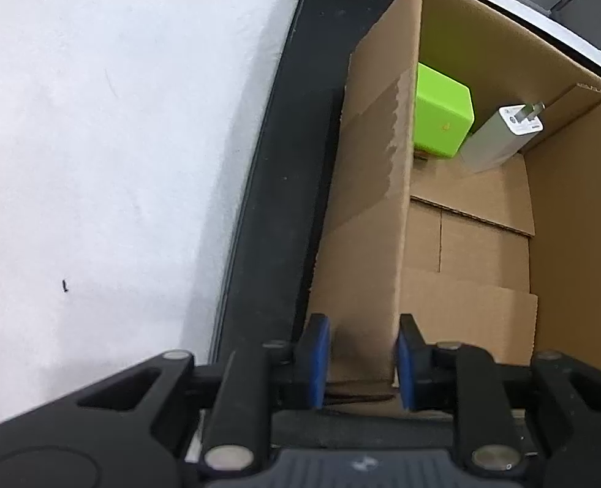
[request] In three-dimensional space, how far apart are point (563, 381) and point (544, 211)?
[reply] Just about 23.9 cm.
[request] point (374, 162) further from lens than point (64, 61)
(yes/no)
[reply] No
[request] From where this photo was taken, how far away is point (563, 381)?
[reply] Roughly 7.3 cm from the viewpoint.
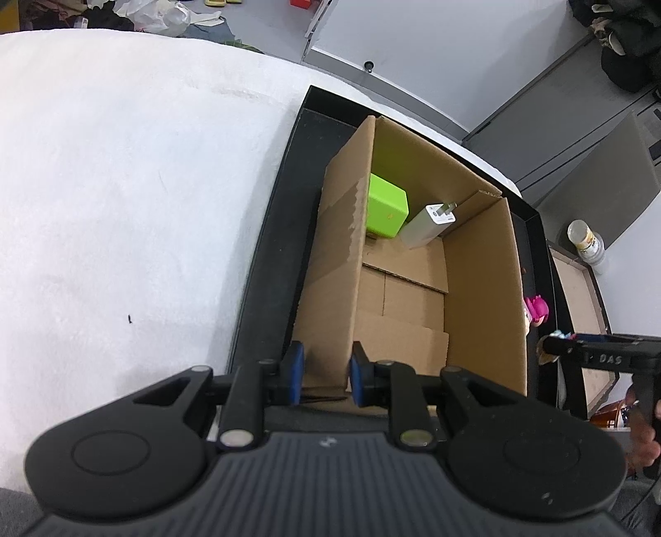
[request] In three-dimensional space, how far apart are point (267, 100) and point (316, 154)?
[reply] Just about 9.1 cm.
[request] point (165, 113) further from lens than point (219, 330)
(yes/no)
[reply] Yes
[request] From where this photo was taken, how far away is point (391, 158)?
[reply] Roughly 23.8 cm from the viewpoint.
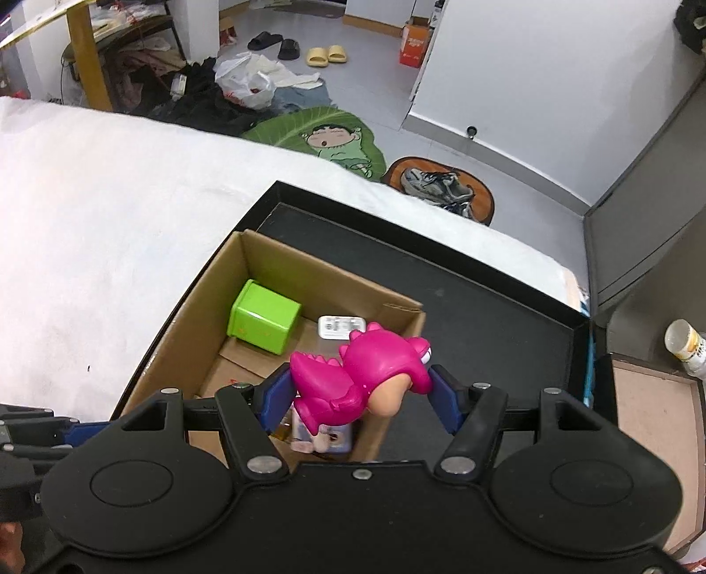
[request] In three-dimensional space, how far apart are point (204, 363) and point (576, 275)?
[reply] Just about 128.3 cm.
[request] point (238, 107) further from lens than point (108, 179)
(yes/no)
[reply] Yes
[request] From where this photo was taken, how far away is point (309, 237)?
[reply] Roughly 36.7 cm from the viewpoint.
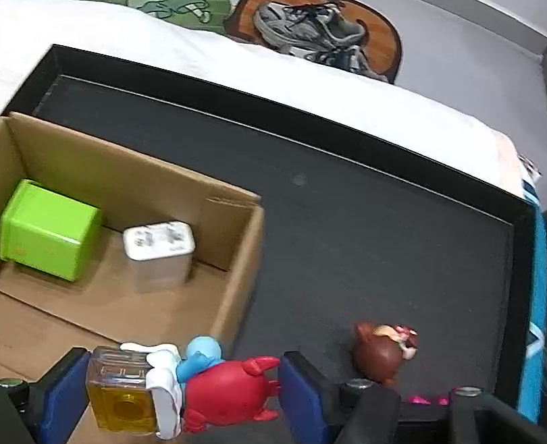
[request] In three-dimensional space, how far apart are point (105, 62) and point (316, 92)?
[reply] Just about 17.6 cm.
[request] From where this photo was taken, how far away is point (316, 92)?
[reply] Roughly 41.9 cm from the viewpoint.
